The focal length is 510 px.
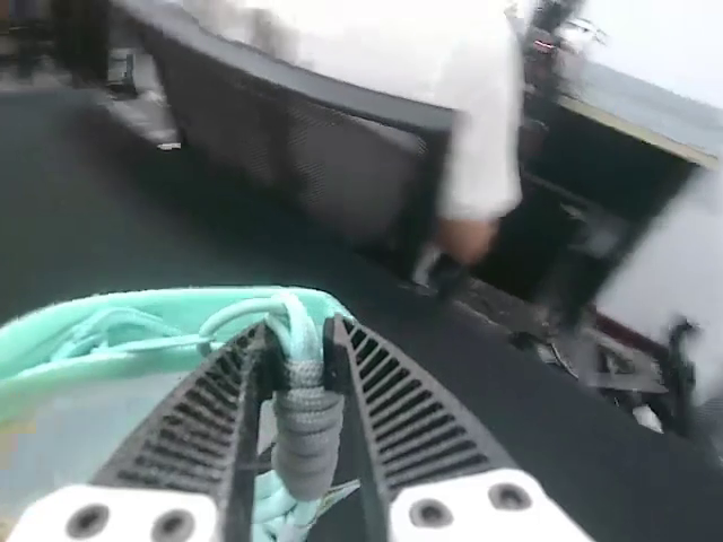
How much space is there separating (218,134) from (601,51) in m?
1.552

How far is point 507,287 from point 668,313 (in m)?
0.506

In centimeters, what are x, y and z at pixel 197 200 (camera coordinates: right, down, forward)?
(-16.7, -6.9, 54.4)

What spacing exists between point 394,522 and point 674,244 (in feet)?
5.918

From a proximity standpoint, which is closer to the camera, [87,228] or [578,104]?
[87,228]

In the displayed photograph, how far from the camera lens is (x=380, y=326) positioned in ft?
1.471

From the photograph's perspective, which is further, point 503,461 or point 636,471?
point 636,471

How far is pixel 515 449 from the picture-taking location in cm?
37.5

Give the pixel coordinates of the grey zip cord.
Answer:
(303,419)

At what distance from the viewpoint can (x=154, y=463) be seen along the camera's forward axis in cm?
8.3

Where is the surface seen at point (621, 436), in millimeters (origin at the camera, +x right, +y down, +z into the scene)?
(210, 134, 404)

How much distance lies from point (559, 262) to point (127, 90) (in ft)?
5.633

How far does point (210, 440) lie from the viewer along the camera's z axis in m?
0.090

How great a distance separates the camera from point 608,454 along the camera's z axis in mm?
388

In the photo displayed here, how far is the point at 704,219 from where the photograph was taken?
150.9cm

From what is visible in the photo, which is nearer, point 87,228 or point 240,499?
point 240,499

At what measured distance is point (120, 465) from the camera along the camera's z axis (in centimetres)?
8.1

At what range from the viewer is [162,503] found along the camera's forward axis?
0.072 metres
